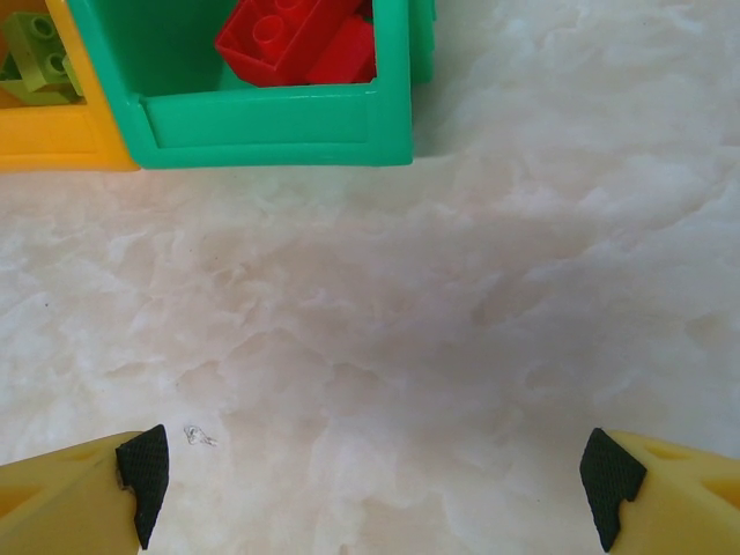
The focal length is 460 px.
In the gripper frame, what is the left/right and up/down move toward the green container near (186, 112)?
left by 7.1 cm / up by 5.6 cm
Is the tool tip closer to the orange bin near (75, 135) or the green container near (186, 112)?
the green container
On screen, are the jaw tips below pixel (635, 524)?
no
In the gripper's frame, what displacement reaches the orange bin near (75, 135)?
left by 12.8 cm / up by 4.5 cm / forward by 13.6 cm
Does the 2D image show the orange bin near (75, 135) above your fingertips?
yes
